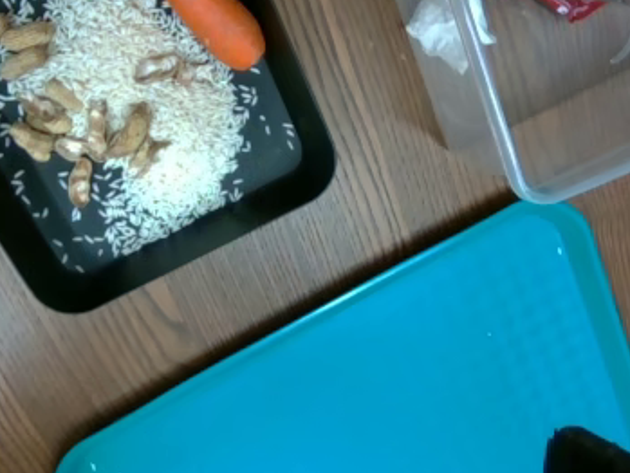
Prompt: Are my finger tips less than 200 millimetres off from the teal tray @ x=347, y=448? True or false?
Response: False.

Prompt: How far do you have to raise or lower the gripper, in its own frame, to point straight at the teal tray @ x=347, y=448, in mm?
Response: The up/down offset of the teal tray @ x=347, y=448 from the tool axis, in the tool frame, is 254 millimetres down.

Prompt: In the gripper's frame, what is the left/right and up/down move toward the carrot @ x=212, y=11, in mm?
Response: Before approaching the carrot @ x=212, y=11, the arm must first move 29 millimetres left and 45 millimetres up.

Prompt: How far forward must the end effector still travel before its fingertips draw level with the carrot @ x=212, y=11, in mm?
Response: The approach-axis offset between the TCP and the carrot @ x=212, y=11 is 260 millimetres.

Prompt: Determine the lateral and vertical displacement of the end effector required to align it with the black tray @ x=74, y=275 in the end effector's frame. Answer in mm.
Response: In the end effector's frame, pointing the fingers straight at the black tray @ x=74, y=275 calls for a shift of 118 millimetres left and 104 millimetres down.

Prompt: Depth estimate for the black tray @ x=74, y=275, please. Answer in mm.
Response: Relative to the camera, the black tray @ x=74, y=275 sits at a depth of 359 millimetres.

